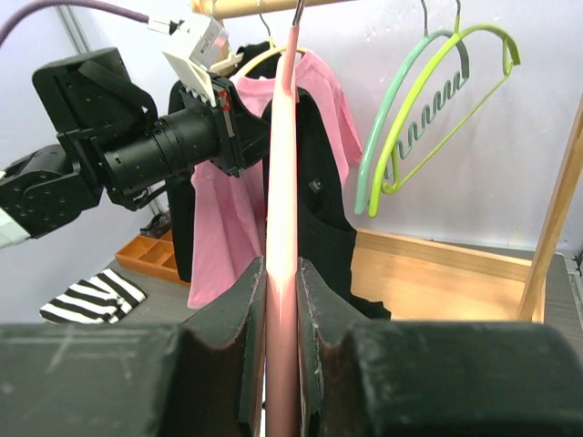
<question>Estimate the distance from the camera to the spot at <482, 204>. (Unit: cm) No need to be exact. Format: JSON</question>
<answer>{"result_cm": 79}</answer>
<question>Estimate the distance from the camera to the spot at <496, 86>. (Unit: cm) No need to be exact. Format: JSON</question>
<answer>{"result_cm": 64}</answer>
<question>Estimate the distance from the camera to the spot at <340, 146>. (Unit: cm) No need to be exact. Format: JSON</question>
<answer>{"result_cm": 71}</answer>
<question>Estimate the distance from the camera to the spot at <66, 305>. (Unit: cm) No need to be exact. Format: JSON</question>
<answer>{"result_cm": 87}</answer>
